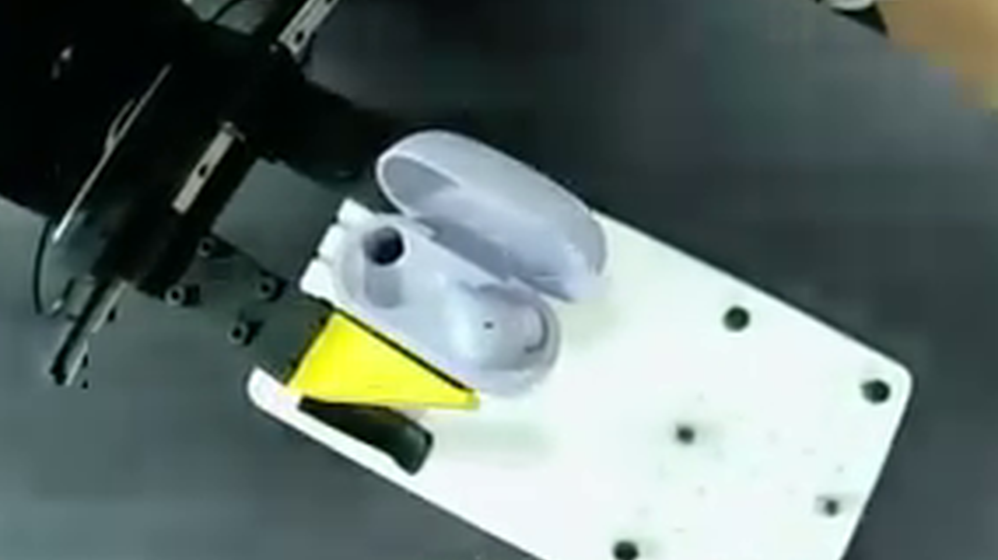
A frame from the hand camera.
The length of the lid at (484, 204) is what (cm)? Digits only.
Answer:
4.8
